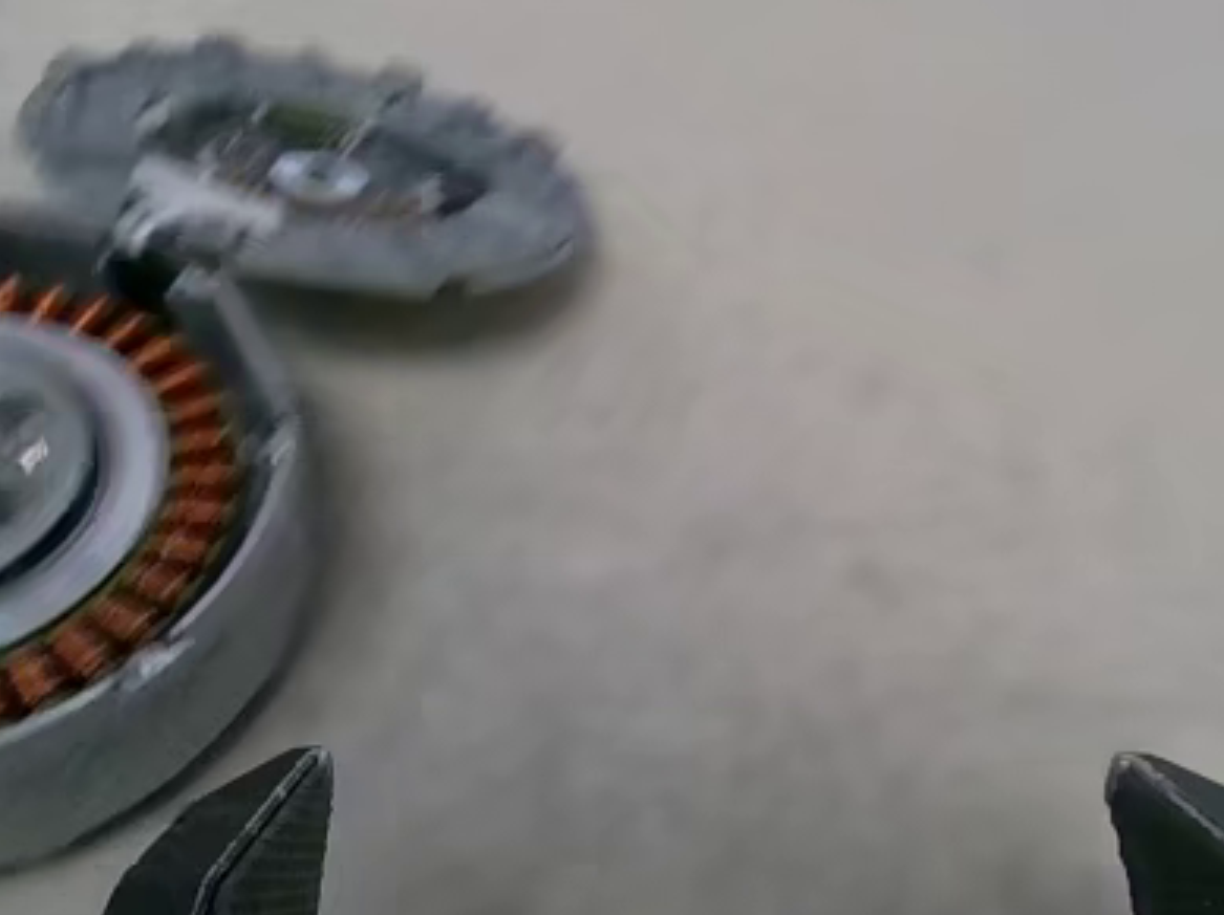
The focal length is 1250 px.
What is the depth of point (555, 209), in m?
0.20
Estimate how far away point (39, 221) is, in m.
0.16
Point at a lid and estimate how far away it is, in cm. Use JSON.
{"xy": [306, 171], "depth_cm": 18.9}
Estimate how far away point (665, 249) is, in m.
0.20
